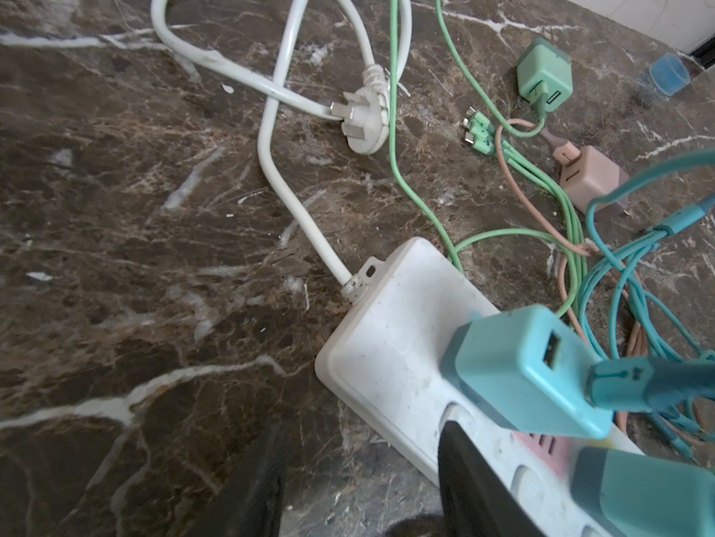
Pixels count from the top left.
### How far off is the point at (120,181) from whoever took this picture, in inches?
5.4 inches from the camera.

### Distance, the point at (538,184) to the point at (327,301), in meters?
It comes to 0.204 meters.

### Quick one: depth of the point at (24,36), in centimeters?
Close to 14.0 centimeters.

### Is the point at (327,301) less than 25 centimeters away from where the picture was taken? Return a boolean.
true

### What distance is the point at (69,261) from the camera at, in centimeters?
The depth is 12.2 centimeters.

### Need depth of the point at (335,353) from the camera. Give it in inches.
It's about 4.6 inches away.

